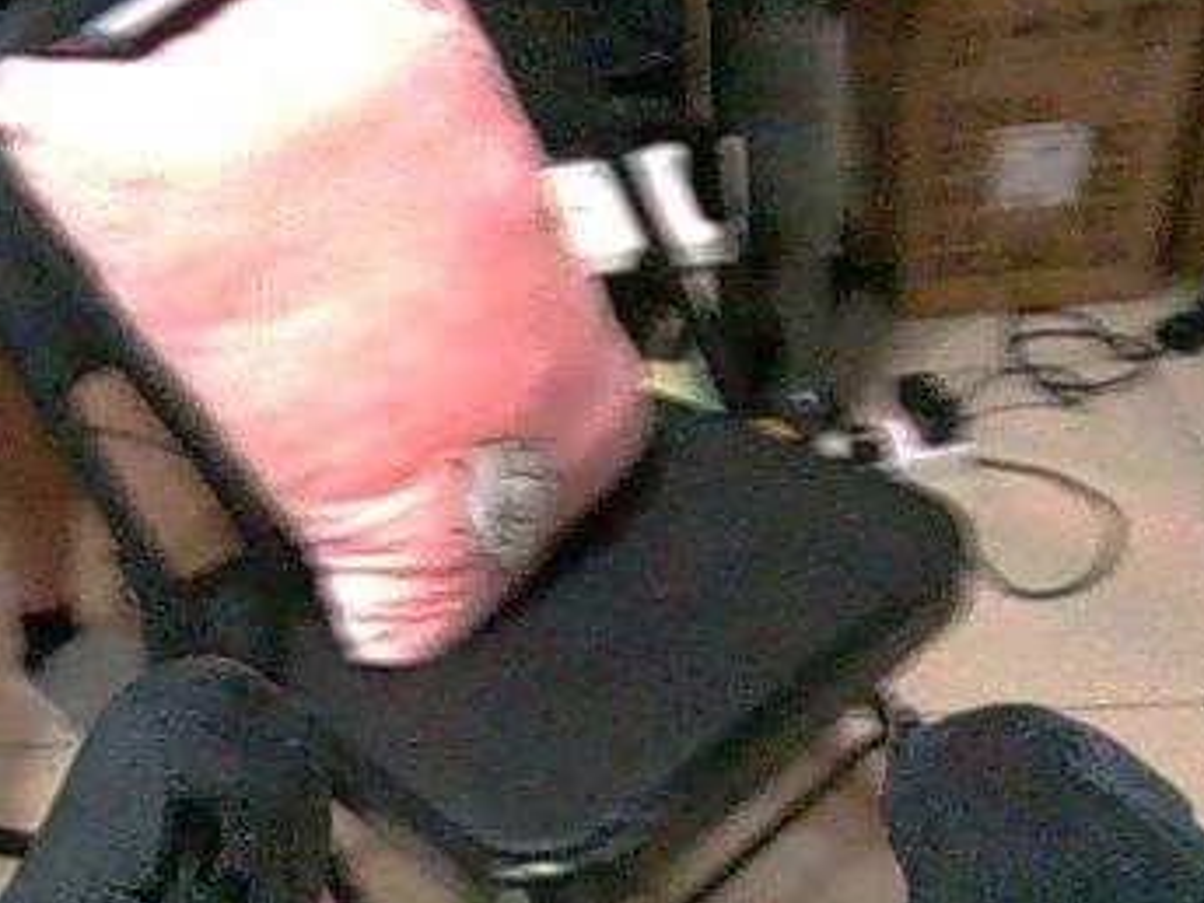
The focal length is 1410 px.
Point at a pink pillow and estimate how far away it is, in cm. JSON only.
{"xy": [302, 190], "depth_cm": 68.9}
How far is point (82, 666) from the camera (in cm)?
146.1
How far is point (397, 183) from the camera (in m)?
0.71
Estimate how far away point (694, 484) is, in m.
0.85
